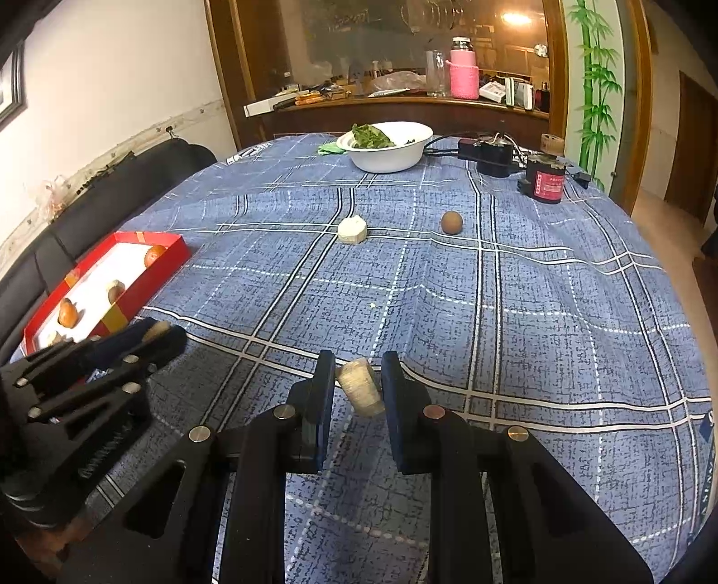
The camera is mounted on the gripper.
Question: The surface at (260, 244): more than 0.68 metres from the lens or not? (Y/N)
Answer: N

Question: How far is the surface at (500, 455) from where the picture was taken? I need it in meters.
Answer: 0.059

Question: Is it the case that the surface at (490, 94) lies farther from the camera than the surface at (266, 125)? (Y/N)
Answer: N

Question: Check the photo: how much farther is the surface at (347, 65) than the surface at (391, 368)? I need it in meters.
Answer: 0.749

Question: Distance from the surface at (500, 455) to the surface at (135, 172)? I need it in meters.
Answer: 1.501

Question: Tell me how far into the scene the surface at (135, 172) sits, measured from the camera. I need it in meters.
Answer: 0.900

